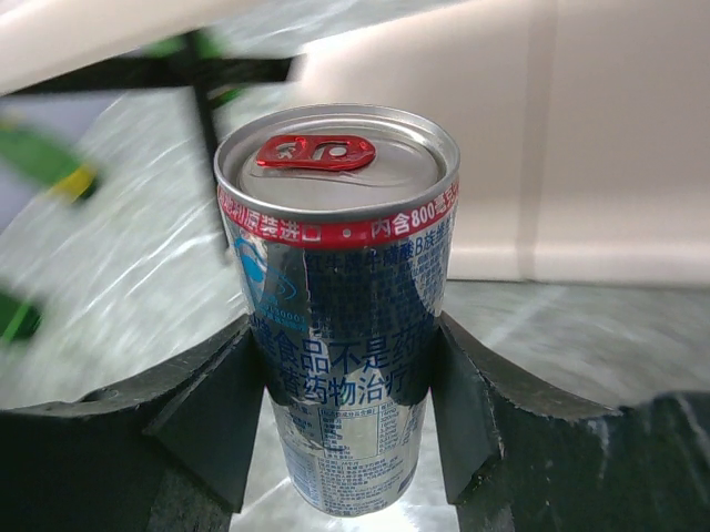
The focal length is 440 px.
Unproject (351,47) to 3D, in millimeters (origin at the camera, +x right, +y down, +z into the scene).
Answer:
(-12, -203, 406)

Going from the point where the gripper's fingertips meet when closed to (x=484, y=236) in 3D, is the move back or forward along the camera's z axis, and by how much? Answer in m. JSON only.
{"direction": "forward", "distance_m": 0.118}

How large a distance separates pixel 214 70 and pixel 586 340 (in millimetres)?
342

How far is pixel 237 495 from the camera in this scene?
0.110m

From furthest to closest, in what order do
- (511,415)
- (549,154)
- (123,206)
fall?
1. (123,206)
2. (549,154)
3. (511,415)

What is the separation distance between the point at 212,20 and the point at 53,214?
0.597 m

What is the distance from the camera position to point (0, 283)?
0.580m

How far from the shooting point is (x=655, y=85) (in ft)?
0.852

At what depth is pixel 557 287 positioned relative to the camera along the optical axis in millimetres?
259

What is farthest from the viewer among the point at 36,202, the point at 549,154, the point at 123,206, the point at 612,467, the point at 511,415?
the point at 36,202

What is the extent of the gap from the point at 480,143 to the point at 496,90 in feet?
0.154

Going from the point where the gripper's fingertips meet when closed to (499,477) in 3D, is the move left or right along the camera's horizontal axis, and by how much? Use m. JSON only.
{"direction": "right", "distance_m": 0.026}

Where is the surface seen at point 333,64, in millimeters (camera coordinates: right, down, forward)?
(-28, -187, 409)

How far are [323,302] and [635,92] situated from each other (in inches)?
10.69

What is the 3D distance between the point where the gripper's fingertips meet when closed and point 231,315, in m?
0.244

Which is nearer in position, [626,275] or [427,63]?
[626,275]

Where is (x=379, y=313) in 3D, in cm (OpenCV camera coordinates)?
(0.3, 1.0, 9.0)

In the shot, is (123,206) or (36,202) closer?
(123,206)

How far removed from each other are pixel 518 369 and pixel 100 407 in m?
0.077

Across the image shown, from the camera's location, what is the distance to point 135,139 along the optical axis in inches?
23.04

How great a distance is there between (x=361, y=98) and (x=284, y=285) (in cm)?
32.3

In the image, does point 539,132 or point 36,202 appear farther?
point 36,202

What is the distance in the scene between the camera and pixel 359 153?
0.091m

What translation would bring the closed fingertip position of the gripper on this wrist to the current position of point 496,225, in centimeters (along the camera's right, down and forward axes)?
(8.7, -4.2, 11.7)

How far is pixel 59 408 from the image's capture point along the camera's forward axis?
66 millimetres

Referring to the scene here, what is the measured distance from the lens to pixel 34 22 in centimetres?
16.5

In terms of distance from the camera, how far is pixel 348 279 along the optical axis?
83mm
